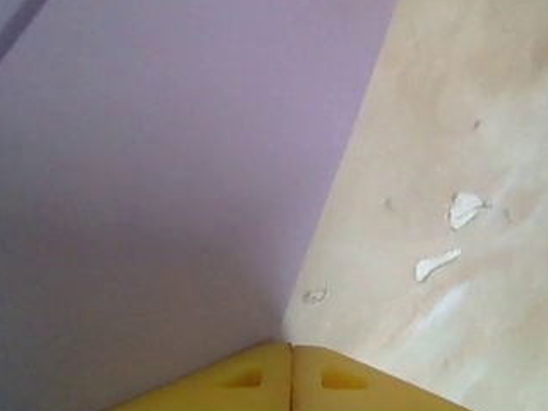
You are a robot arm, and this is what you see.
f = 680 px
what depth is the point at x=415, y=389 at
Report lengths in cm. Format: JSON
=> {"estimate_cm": 8.0}
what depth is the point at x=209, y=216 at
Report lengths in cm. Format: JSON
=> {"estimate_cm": 8.1}
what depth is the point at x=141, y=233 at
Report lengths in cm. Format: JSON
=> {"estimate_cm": 7.6}
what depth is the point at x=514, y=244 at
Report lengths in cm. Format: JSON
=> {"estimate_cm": 12.4}
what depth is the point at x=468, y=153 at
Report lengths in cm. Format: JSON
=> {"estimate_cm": 10.7}
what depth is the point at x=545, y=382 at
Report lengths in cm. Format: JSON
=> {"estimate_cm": 14.9}
